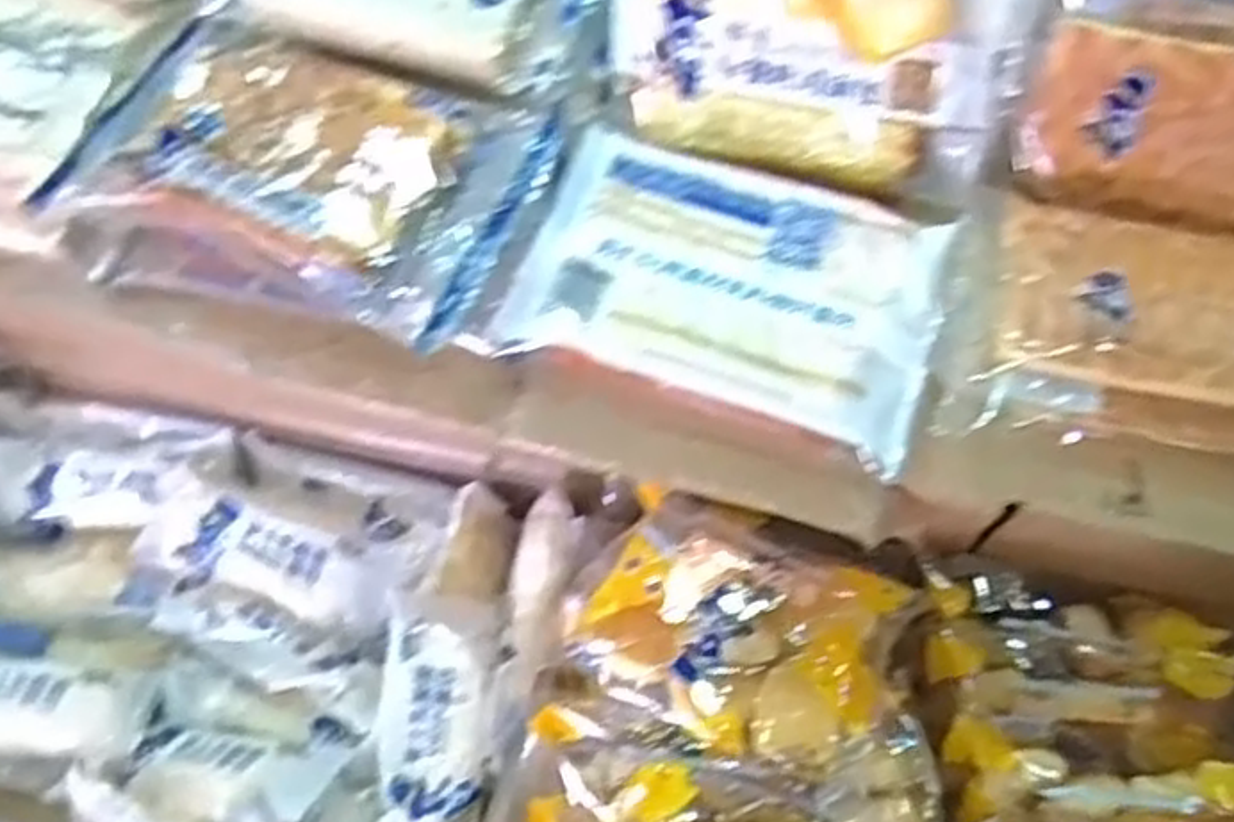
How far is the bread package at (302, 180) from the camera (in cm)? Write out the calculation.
Endpoints: (92, 135), (507, 245)
Physical size: about 15.6 cm
Apparent size = sqrt((507 - 92)^2 + (245 - 135)^2) = 429 px
Focal length: about 1170 px
Depth = focal length * physical size / apparent size = 1170 * 15.6 / 429 = 42.5 cm
